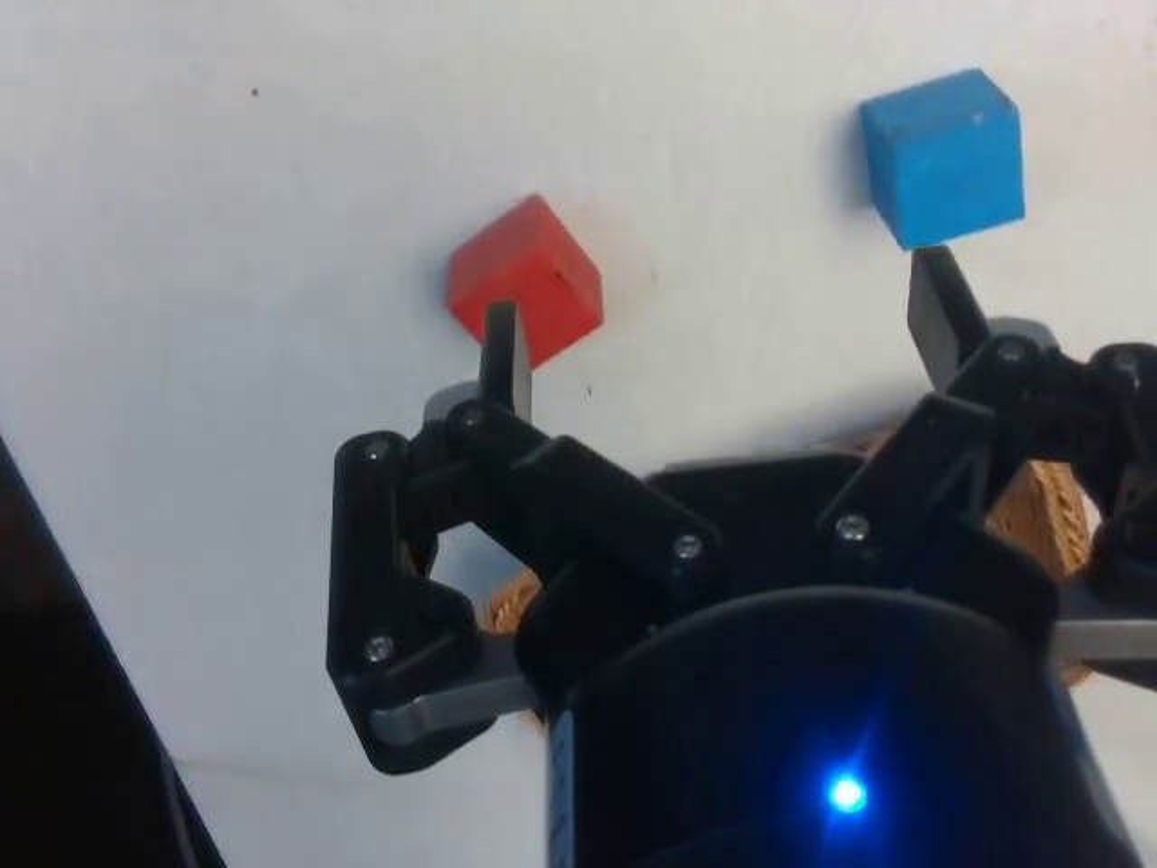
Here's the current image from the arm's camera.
Q: In the real world, how wide is the blue block?
A. 62mm B. 126mm
A: A
